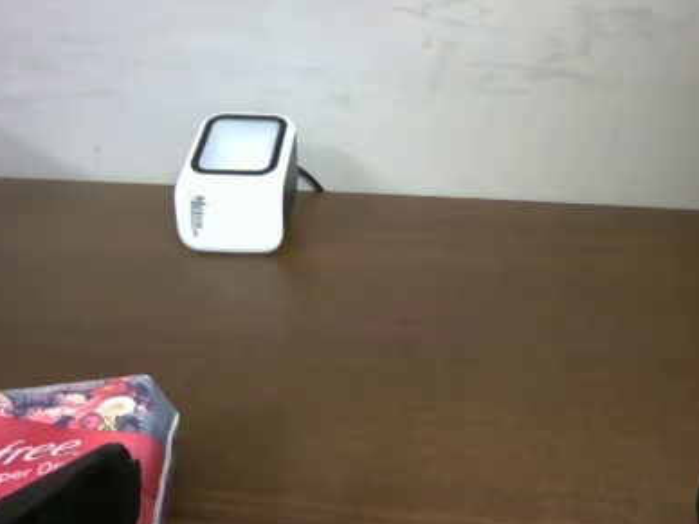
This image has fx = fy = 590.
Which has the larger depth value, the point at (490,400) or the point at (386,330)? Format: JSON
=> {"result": "point at (386,330)"}
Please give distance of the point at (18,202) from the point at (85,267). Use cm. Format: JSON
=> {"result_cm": 18.0}
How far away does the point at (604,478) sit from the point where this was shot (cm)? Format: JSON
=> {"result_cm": 29.4}
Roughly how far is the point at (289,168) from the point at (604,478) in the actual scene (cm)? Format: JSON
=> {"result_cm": 36.6}
